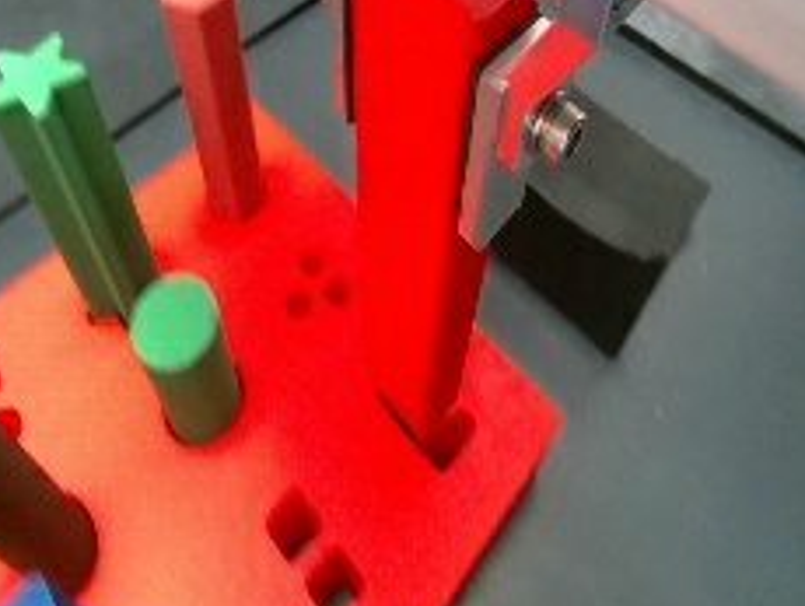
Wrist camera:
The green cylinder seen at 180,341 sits twenty-one centimetres from the camera.
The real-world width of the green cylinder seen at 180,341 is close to three centimetres.
